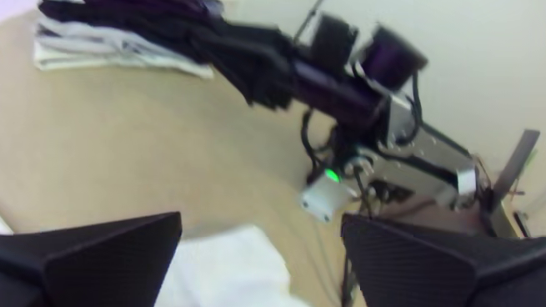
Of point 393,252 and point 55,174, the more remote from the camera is point 55,174.
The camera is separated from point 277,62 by 23.6 cm.
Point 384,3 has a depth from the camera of 112.1 cm.
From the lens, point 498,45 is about 96.5 cm away.
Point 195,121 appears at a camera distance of 41.6 cm.
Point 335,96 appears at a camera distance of 29.3 cm.
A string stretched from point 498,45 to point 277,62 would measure 134.7 cm.
